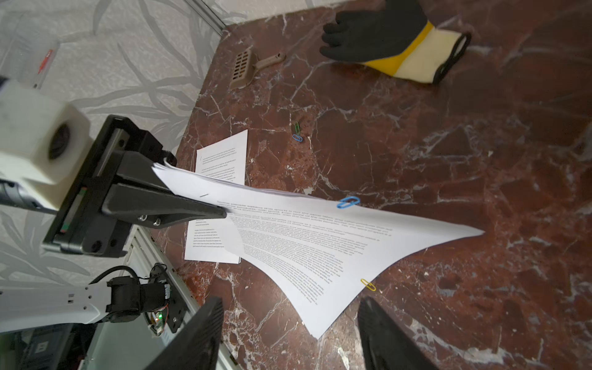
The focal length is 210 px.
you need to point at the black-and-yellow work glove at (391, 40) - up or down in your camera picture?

up

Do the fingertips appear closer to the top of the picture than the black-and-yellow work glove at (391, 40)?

no

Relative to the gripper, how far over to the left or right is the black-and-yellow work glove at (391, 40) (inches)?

6.2 inches right

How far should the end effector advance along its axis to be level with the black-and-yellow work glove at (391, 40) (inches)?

12.8 inches

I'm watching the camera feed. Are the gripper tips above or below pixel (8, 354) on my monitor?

above

